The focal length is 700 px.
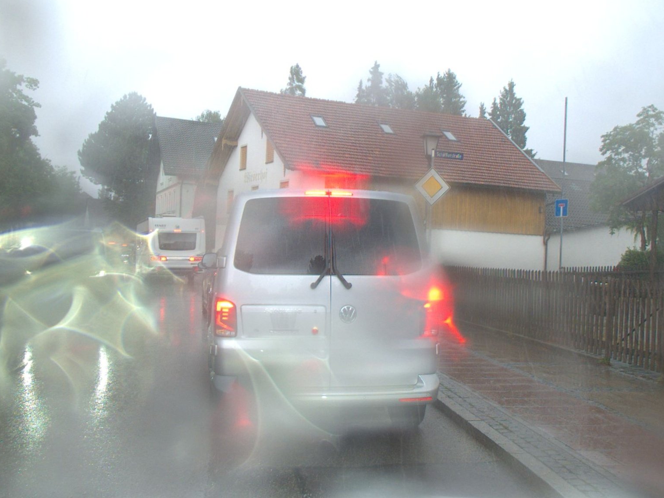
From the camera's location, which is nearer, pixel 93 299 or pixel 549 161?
pixel 93 299

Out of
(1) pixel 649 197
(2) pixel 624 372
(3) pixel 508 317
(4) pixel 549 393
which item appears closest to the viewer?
(4) pixel 549 393

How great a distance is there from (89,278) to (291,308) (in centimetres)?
1198

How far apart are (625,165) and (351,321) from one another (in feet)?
88.1

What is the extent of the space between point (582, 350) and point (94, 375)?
636 cm

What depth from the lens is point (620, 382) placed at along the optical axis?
7.79 meters

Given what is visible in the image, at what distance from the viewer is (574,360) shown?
936 centimetres

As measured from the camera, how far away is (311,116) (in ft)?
121

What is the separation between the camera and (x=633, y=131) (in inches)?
1078

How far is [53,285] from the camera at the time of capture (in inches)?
617

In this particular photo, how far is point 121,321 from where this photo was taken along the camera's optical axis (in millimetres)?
14037

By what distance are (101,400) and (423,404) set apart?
3.26 meters

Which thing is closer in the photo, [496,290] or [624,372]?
[624,372]

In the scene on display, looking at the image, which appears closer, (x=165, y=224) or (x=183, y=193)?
(x=165, y=224)

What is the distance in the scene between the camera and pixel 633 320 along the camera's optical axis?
8610 mm

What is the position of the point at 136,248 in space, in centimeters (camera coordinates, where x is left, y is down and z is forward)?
(763, -3, 2713)

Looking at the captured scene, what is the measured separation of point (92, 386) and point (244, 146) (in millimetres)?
32188

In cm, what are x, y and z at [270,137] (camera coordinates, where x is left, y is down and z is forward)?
(288, -502, 3307)

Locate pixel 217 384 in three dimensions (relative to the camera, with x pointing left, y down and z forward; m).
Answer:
(0.85, 0.95, 5.16)

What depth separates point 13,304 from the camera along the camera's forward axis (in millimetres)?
17012

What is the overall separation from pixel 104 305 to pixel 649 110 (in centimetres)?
2176

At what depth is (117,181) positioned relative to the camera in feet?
250

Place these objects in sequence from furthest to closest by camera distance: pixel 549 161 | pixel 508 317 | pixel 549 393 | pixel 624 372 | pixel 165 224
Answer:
1. pixel 165 224
2. pixel 549 161
3. pixel 508 317
4. pixel 624 372
5. pixel 549 393
